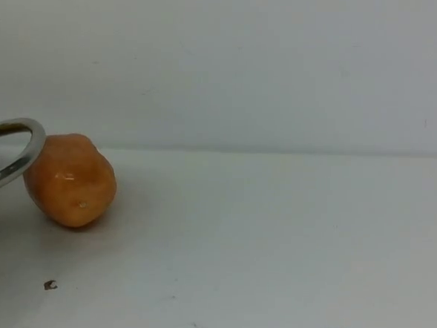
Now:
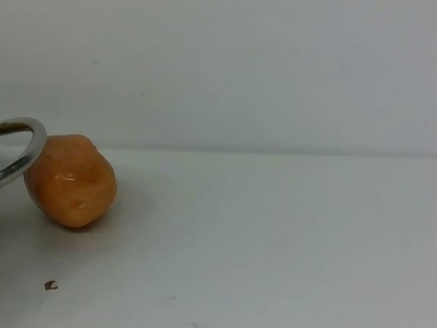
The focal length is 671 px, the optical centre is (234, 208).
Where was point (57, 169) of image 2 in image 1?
[56, 169]
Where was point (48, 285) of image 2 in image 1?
[47, 285]
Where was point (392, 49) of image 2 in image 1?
[392, 48]
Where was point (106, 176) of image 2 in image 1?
[106, 176]
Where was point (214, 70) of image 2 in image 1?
[213, 69]
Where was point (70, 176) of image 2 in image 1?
[70, 176]
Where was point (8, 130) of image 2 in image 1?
[7, 131]
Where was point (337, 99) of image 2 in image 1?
[337, 98]
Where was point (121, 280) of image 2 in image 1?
[120, 280]
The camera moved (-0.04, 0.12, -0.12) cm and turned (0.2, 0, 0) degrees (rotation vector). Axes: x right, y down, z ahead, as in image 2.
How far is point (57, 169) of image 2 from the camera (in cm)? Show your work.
Same point in image 1: (56, 169)
Lens distortion: small
Corrected for the turn = (56, 169) rotated by (-0.2, 0, 0) degrees = (56, 171)
Shift in y = 171 − 169 = 2 px, too small to triangulate
Depth by eye ≈ 44.9 cm
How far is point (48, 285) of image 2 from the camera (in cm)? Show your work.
Same point in image 1: (47, 285)
Lens distortion: small
Corrected for the turn = (47, 285) rotated by (-0.2, 0, 0) degrees = (47, 287)
Shift in y = 287 − 285 = 2 px, too small to triangulate
Depth by eye ≈ 43.1 cm
